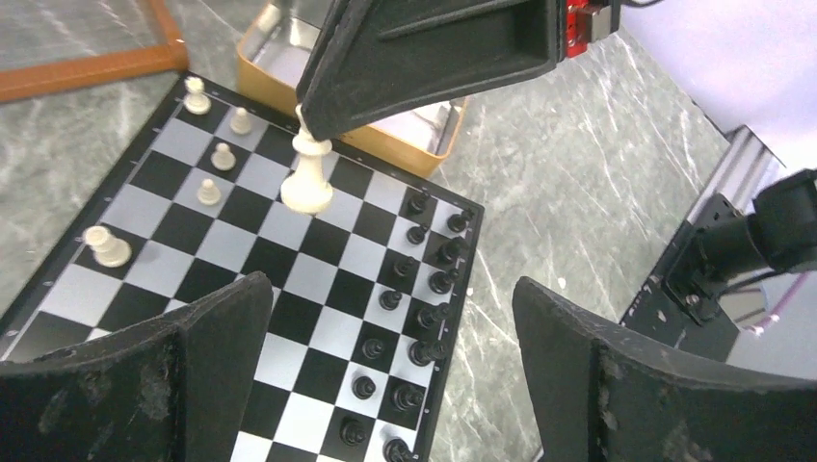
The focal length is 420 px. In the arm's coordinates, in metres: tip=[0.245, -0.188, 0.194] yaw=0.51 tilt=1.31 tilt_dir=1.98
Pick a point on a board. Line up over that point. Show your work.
Board: pixel (328, 255)
Spot straight below the gripper: (317, 345)
Error right in the image ≈ 0.002 m
Error up in the image ≈ 0.069 m
Image right, in the arm's axes = (cos(yaw), sin(yaw)) = (cos(0.51), sin(0.51)) = (0.873, 0.488)
Image up, in the arm's axes = (-sin(yaw), cos(yaw)) = (-0.488, 0.873)
Move = error right × image right + error up × image up = 0.002 × (0.873, 0.488) + 0.069 × (-0.488, 0.873) = (-0.032, 0.061) m
Target = tip + move = (0.245, -0.188) + (-0.032, 0.061) = (0.213, -0.127) m
Length of the move = √((-0.032)² + 0.061²) = 0.069 m
Lined up before moving (within 0.02 m)? 0.069 ≥ 0.02, so no
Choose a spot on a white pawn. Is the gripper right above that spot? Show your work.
White pawn: pixel (112, 249)
Spot straight below the gripper: (317, 345)
Error right in the image ≈ -0.137 m
Error up in the image ≈ 0.049 m
Image right, in the arm's axes = (cos(yaw), sin(yaw)) = (cos(0.51), sin(0.51)) = (0.873, 0.488)
Image up, in the arm's axes = (-sin(yaw), cos(yaw)) = (-0.488, 0.873)
Move = error right × image right + error up × image up = -0.137 × (0.873, 0.488) + 0.049 × (-0.488, 0.873) = (-0.144, -0.024) m
Target = tip + move = (0.245, -0.188) + (-0.144, -0.024) = (0.101, -0.212) m
Length of the move = √((-0.144)² + (-0.024)²) = 0.146 m
Lined up (within 0.02 m)? 0.146 ≥ 0.02, so no
